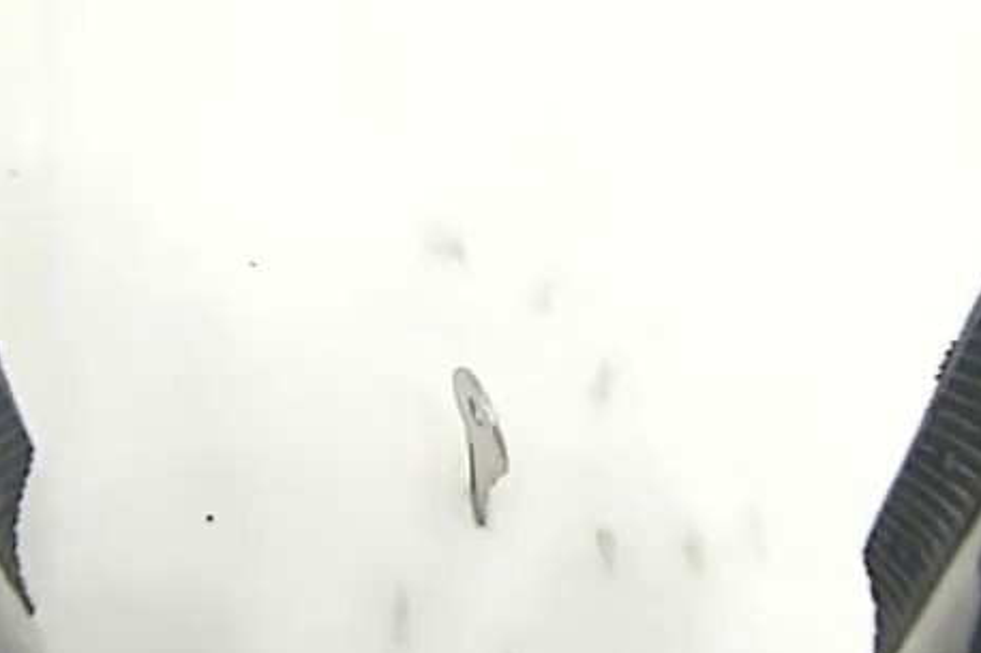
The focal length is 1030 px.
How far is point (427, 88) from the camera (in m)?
0.21
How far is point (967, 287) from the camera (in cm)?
21.4
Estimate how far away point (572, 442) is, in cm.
19.0
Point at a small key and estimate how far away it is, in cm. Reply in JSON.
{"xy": [480, 446], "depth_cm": 18.7}
